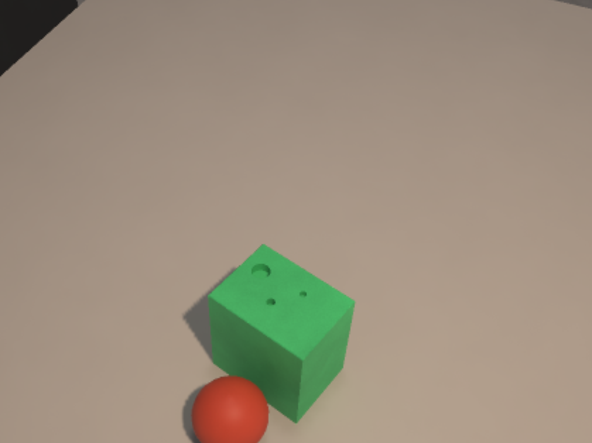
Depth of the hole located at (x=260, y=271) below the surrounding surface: 0.6 centimetres
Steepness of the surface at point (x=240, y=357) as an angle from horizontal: 90 deg
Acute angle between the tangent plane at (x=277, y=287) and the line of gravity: 90 deg
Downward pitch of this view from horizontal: 48 deg
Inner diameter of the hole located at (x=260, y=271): 1.1 centimetres
